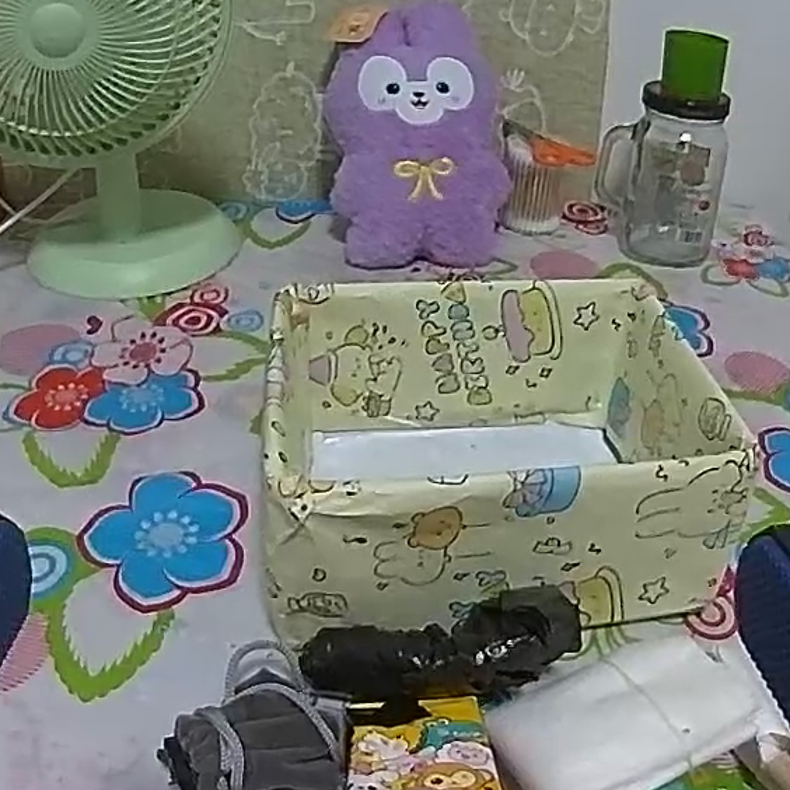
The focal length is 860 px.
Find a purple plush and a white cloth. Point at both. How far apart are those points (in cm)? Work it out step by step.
Purple plush: pixel (422, 182), depth ≈ 65.9 cm
White cloth: pixel (600, 731), depth ≈ 27.0 cm
Offset in the image plane ≈ 23.7 cm
Depth offset = 65.9 − 27.0 = 38.9 cm
Total distance = √(offset in the image plane² + depth offset²) = √(23.7² + 38.9²) = 45.6 cm
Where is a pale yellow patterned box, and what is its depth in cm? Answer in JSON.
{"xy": [639, 535], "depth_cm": 33.0}
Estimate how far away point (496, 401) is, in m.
0.470
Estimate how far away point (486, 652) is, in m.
0.299
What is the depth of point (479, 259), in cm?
68.8
